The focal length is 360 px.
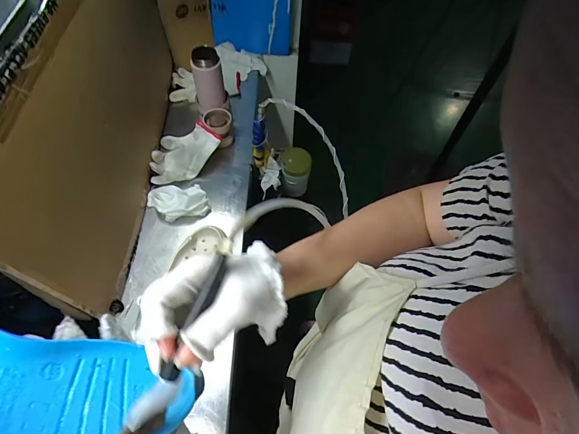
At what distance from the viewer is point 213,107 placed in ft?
2.820

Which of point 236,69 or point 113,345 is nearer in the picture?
point 113,345

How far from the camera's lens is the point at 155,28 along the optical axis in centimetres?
83.4

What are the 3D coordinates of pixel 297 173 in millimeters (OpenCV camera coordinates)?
(19, -107, 888)

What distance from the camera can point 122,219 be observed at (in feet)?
2.282

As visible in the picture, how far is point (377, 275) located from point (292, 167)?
2.070ft

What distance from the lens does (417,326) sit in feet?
0.729

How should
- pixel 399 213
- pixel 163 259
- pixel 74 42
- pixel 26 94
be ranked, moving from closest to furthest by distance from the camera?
1. pixel 399 213
2. pixel 26 94
3. pixel 74 42
4. pixel 163 259

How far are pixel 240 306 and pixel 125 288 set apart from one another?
1.704ft

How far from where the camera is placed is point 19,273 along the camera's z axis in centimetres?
42.3

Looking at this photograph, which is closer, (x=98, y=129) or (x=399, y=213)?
(x=399, y=213)

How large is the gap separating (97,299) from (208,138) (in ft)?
1.345

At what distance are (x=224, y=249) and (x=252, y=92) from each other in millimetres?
863

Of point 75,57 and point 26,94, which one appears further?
point 75,57

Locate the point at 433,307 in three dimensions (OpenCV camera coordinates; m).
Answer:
(0.089, 0.056, 0.223)

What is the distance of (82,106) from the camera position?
1.802 ft

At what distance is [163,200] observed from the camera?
757 millimetres

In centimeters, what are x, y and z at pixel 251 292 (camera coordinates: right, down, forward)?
(-2.8, 5.6, 26.7)

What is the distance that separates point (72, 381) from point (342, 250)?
0.242 m

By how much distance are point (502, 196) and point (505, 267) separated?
0.262ft

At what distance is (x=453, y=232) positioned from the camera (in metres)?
0.332

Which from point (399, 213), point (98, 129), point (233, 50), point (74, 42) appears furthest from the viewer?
point (233, 50)

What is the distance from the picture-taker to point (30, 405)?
0.807 ft
